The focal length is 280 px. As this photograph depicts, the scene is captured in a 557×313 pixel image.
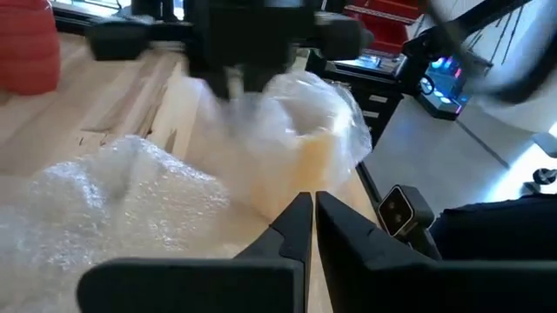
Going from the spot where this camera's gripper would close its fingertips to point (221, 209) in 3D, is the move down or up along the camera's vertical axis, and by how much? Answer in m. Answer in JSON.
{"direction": "down", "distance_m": 0.034}

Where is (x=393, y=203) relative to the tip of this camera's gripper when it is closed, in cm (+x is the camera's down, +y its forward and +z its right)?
(2.9, 19.3, 11.1)

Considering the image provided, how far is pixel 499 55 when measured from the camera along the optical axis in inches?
106.38

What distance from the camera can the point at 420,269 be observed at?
0.120ft

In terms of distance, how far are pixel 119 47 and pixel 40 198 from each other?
0.175 meters

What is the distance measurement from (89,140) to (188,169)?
0.401ft

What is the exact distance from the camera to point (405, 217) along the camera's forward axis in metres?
0.283

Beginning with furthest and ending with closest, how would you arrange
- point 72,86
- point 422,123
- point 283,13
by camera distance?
1. point 422,123
2. point 72,86
3. point 283,13

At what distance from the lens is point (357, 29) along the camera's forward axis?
20.5 centimetres

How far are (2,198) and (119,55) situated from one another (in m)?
0.186

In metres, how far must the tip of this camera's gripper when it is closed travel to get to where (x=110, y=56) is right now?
0.161

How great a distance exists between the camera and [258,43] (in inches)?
5.91

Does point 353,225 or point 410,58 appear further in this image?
point 410,58

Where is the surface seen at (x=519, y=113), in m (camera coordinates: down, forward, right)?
(-0.419, 2.565, 2.193)

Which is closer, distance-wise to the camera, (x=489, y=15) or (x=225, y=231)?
(x=225, y=231)

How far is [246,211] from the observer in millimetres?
297

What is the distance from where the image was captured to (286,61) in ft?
0.517

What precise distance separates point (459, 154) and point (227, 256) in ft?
7.327

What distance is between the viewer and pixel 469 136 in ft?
7.556

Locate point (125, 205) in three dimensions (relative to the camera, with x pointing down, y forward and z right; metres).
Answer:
(0.045, 0.269, -0.149)

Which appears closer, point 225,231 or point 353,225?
point 353,225

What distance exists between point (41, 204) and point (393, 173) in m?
1.653

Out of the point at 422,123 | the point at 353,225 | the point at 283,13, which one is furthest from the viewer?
the point at 422,123

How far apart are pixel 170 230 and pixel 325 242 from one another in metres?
0.218

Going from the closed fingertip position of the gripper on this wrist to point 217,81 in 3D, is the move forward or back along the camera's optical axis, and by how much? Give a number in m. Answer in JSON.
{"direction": "forward", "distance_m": 0.097}

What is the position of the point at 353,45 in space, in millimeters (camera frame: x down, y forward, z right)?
(-84, 208, 54)

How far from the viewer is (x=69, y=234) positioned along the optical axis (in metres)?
0.233
